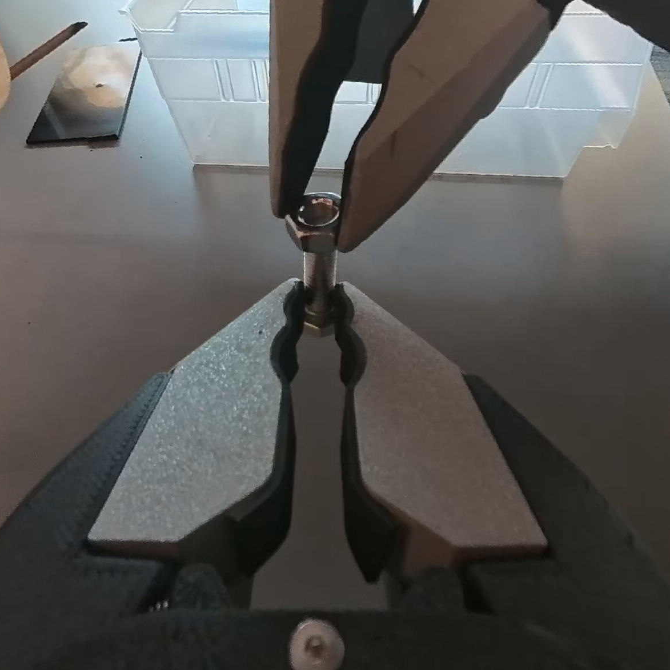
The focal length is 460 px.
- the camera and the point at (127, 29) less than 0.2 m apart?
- no
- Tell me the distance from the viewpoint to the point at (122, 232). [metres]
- 0.292 m
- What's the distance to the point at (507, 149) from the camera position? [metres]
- 0.304 m
